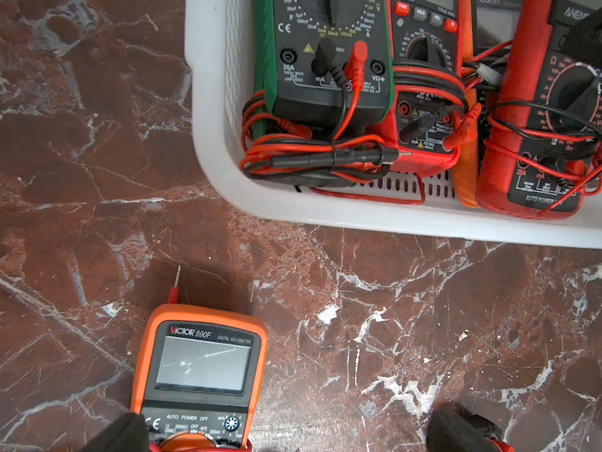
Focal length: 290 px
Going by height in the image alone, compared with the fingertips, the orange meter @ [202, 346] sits higher.
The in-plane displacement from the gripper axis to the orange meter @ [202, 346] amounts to 5.5 centimeters to the left and 4.5 centimeters down.
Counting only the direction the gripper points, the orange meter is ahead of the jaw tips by 8.5 centimeters.
